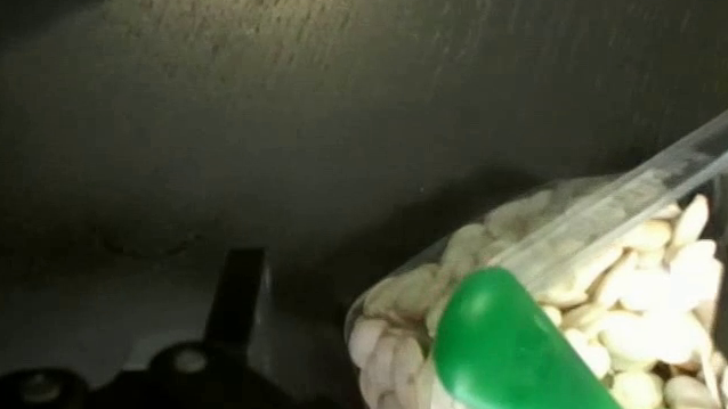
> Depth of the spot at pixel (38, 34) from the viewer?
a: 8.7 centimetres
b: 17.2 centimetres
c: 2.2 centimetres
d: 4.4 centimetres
b
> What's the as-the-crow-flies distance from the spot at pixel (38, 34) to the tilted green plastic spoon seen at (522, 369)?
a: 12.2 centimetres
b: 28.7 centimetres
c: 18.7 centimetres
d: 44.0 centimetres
a
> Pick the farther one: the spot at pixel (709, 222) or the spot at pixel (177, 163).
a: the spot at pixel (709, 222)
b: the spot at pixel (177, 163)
a
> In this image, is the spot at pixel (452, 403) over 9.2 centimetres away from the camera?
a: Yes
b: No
a
